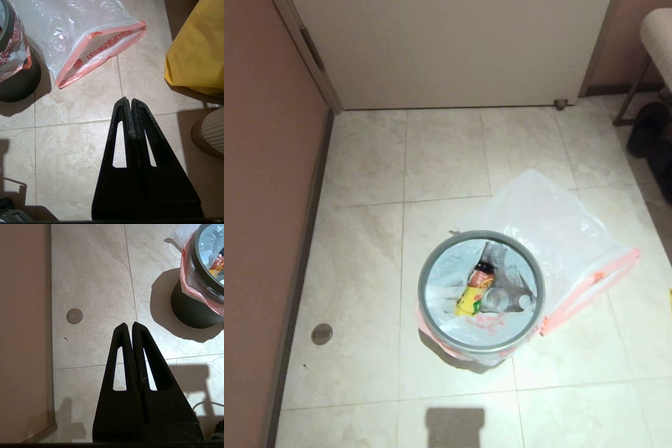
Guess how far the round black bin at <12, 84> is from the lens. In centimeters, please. 57.9
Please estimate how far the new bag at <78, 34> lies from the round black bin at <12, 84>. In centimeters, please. 25.1
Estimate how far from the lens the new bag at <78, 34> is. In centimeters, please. 63.9
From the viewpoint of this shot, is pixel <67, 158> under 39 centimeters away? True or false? False.
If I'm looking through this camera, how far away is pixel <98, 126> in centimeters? 67.3
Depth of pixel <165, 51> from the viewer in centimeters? 73.3
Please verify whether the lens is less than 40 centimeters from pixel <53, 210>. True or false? False.
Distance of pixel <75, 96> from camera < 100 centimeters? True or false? True.
